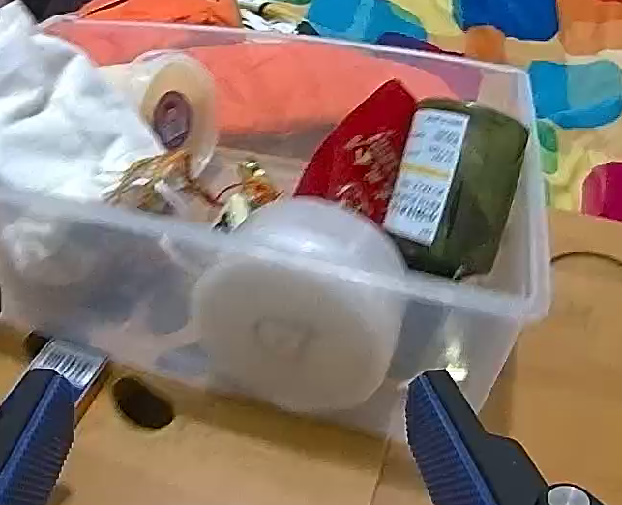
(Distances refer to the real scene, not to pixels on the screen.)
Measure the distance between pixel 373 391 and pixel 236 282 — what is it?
0.181 feet

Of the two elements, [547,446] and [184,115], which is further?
[184,115]

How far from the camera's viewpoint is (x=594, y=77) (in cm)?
62.6

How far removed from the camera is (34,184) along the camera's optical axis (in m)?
0.200

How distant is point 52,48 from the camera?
0.220 meters

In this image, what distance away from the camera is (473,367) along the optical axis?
16.0 centimetres

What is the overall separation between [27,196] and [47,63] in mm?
81

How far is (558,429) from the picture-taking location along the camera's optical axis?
0.202m

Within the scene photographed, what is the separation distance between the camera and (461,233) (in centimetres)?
18.7

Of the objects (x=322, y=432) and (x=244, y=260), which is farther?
(x=322, y=432)

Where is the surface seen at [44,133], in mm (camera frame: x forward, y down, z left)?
(211, -46, 102)

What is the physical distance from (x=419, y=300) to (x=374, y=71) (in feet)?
0.525

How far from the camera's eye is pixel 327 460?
0.618 feet

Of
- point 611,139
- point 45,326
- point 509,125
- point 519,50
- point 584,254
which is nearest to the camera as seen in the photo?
point 509,125

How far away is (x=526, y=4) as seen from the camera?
701mm

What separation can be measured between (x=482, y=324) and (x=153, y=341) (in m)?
0.110

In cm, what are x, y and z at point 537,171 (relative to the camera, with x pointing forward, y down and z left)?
(18.8, -2.6, -7.6)

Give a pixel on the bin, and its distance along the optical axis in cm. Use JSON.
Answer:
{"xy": [532, 285], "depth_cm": 14.6}
